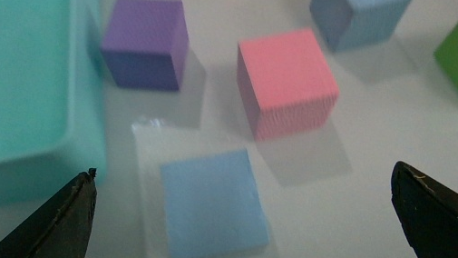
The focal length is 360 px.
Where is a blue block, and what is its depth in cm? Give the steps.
Pixel: (215, 216)
Endpoints: (202, 157), (220, 253)
Apparent span = √((220 - 202)² + (253 - 157)²) = 98 px
Real span ≈ 5.9 cm
Distance from the camera = focal length × real span / apparent span = 360 × 5.9 / 98 = 21.7 cm
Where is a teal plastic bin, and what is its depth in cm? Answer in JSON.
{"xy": [7, 98], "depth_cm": 34.4}
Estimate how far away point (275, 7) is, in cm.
38.6
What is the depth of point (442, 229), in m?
0.081
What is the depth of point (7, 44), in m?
0.378
